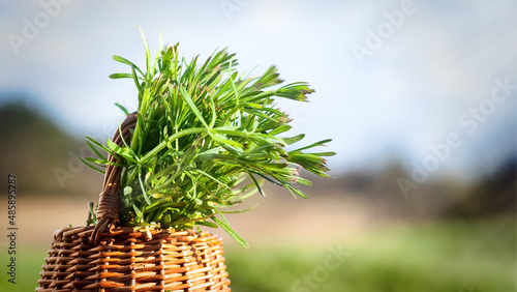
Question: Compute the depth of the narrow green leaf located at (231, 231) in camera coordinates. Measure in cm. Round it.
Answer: 54 centimeters.

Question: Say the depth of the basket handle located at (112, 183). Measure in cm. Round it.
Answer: 51 centimeters.

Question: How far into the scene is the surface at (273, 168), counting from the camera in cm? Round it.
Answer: 50 centimeters.

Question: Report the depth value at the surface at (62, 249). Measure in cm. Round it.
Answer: 52 centimeters.

